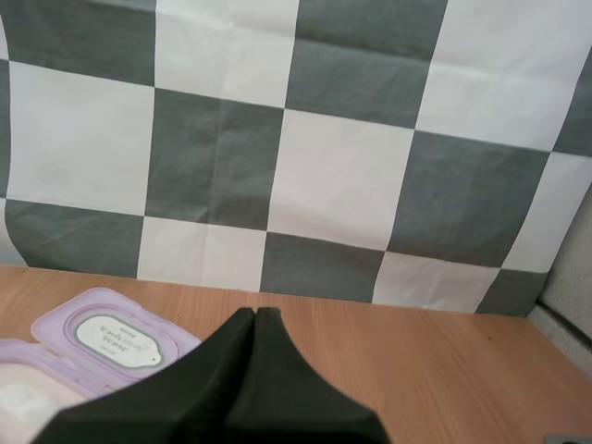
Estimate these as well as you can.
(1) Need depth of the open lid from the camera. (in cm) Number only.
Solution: 26.2
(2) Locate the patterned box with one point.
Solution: not in frame
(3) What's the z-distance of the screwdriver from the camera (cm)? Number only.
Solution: not in frame
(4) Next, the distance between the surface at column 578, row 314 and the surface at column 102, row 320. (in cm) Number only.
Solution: 53.7
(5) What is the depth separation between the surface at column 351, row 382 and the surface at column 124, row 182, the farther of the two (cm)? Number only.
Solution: 8.2
